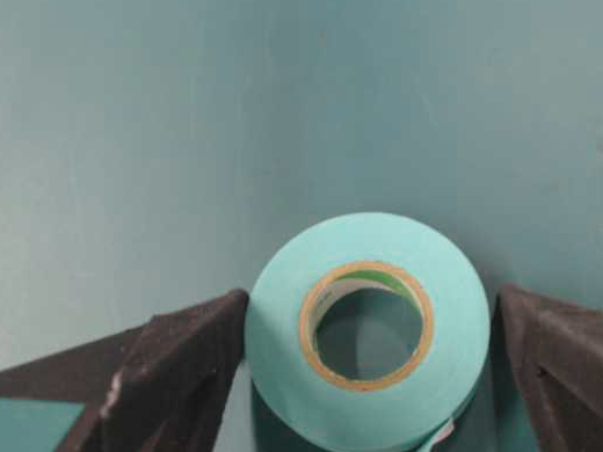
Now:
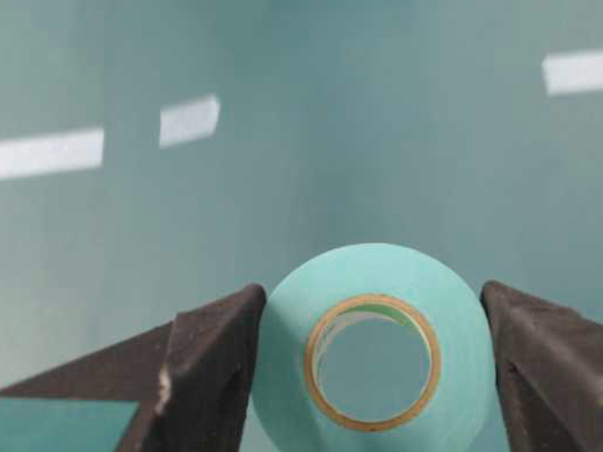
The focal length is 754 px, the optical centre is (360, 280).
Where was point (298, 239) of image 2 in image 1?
[290, 41]
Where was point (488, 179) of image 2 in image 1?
out of view
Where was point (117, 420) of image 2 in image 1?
on the gripper
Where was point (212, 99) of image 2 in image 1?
out of view
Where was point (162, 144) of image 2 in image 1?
out of view
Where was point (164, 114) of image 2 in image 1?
out of view
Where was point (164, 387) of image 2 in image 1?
on the gripper
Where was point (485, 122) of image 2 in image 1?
out of view
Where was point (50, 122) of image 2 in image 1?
out of view
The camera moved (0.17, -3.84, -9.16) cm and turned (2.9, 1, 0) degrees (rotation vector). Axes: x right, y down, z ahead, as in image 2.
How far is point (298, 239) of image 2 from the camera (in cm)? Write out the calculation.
Same point in image 1: (290, 41)
Lens distortion: small
Without the rotation = (290, 41) rotated by (-2.9, -1, 0) degrees = (278, 82)
Disparity in y = 82 - 239 = -157 px
Pixels from centre = 82 - 280 = -198 px
Depth = (focal length × move down - pixels from centre × move ahead) / disparity = (754 × (-3.84) - (-198) × (-9.16)) / (-157) = (-2895.36 - 1813.68) / (-157) = -4709.04 / (-157) = 30.0 cm
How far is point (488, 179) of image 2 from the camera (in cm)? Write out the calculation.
Same point in image 1: out of view, so can't triangulate
Depth by eye ≈ 30.2 cm
